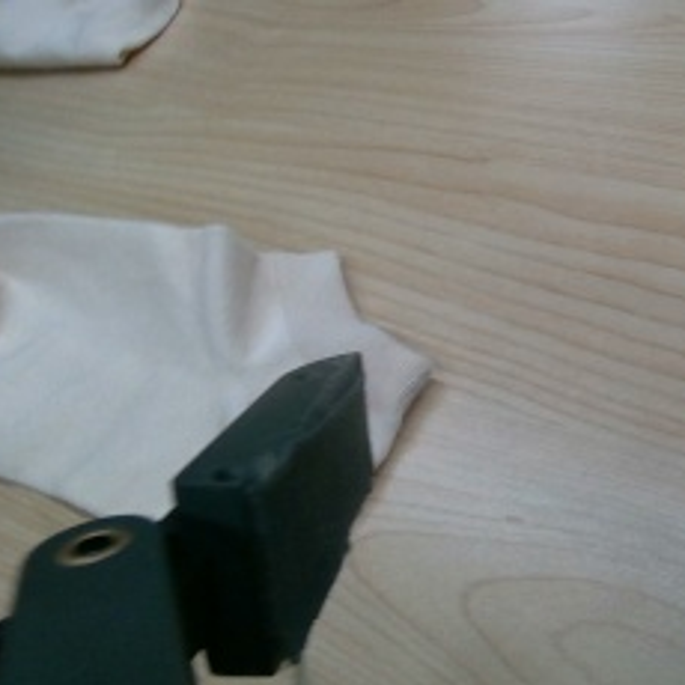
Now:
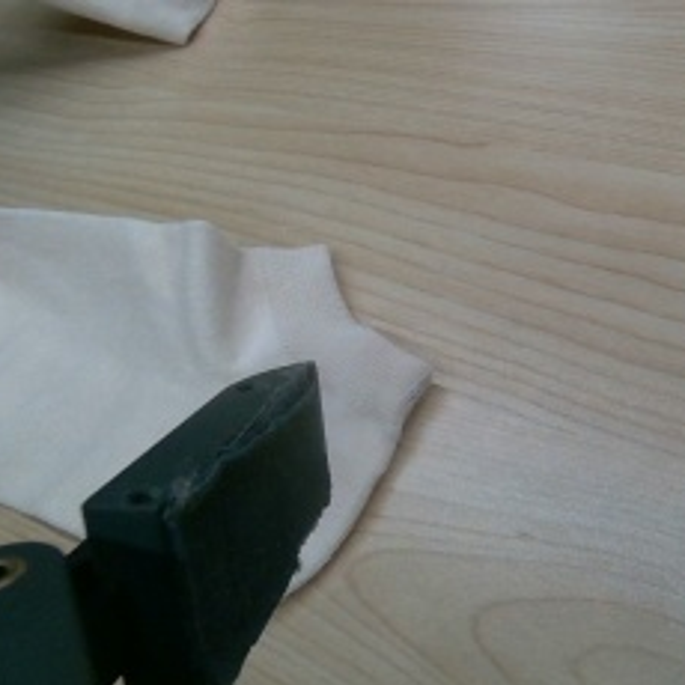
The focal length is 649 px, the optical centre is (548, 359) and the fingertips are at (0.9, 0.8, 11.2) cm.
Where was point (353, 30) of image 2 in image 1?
[366, 54]
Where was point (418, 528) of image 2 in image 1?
[414, 511]
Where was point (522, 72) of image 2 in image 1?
[525, 94]
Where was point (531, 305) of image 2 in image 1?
[526, 307]
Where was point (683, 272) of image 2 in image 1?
[671, 278]
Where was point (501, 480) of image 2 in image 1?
[493, 468]
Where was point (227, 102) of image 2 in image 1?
[247, 120]
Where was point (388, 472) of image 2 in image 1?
[388, 459]
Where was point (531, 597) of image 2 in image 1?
[518, 575]
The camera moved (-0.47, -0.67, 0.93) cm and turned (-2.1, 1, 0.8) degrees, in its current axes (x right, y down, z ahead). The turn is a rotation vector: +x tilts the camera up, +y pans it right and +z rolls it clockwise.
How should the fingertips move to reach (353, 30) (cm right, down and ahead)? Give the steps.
In image 1: (366, 54)
Lens distortion: small
Without the rotation = (366, 54) rotated by (2.1, -1, -0.8) degrees = (346, 25)
Shift in x = 346 − 353 = -7 px, too small to triangulate
Depth by eye ≈ 25.2 cm
Right of the camera = (x − centre x) × depth ÷ focal length = (353 − 548) × 25.2 ÷ 649 = -7.6 cm
Down from the camera = (y − centre y) × depth ÷ focal length = (30 − 359) × 25.2 ÷ 649 = -12.8 cm
From the fingertips = (right, down, depth) − fingertips = (-7.6, -12.8, 25.2) − (0.9, 0.8, 11.2) = (-8.5, -13.6, 14.0) cm
If I closed now, would that point be between the fingertips? no
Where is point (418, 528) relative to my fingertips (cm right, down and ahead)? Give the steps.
In image 1: (414, 511)
Lens distortion: small
Without the rotation = (414, 511) rotated by (2.1, -1, -0.8) degrees = (405, 489)
Shift in y = 489 − 528 = -39 px
Pixels from centre = 489 − 359 = 130 px
Depth = (focal length × move down − pixels from centre × move ahead) ÷ shift = (649 × (-0.67) − 130 × 0.93) ÷ (-39) = (-434.83 − 120.9) ÷ (-39) = -555.73 ÷ (-39) = 14.2 cm
Right of the camera = (x − centre x) × depth ÷ focal length = (418 − 548) × 14.2 ÷ 649 = -2.8 cm
Down from the camera = (y − centre y) × depth ÷ focal length = (528 − 359) × 14.2 ÷ 649 = 3.7 cm
From the fingertips = (right, down, depth) − fingertips = (-2.8, 3.7, 14.2) − (0.9, 0.8, 11.2) = (-3.7, 2.9, 3.0) cm
If I closed now, would that point be between the fingertips? no
